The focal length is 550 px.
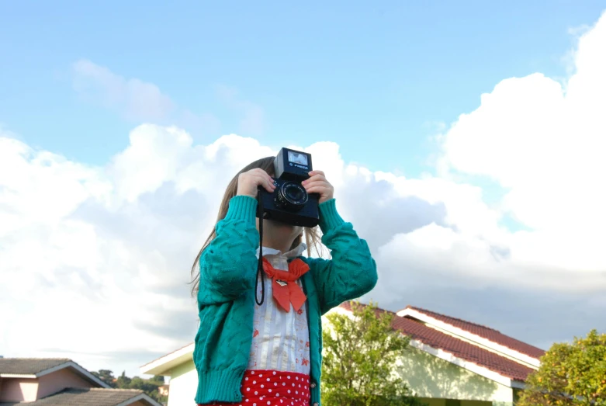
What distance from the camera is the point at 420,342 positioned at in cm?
980

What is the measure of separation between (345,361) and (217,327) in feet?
24.7

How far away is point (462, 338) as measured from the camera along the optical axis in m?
12.5

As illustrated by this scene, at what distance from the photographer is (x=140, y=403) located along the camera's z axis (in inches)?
570

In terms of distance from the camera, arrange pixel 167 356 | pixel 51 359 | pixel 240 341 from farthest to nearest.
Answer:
1. pixel 51 359
2. pixel 167 356
3. pixel 240 341

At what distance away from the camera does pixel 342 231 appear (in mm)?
2273

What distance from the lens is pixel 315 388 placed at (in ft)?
6.81

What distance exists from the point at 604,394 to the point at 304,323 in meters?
6.52

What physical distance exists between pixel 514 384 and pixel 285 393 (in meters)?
7.68

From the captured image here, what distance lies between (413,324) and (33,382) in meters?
9.87

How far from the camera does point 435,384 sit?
384 inches

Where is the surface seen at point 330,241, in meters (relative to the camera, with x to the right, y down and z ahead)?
(0.12, 0.16, 2.29)

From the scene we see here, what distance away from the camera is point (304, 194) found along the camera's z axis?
2240 mm

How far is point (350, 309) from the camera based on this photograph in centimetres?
1065

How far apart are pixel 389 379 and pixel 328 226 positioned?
25.5ft

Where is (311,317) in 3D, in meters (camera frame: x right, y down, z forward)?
(0.03, 0.45, 2.16)

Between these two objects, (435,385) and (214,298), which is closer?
(214,298)

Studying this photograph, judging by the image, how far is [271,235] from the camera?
2.30 metres

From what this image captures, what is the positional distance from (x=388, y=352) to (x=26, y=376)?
9.85 meters

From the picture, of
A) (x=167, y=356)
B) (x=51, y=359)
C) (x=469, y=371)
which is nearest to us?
(x=469, y=371)

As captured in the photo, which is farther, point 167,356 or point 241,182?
point 167,356

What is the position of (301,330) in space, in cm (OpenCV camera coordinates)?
(-1, 49, 211)

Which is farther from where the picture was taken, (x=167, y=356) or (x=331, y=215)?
(x=167, y=356)
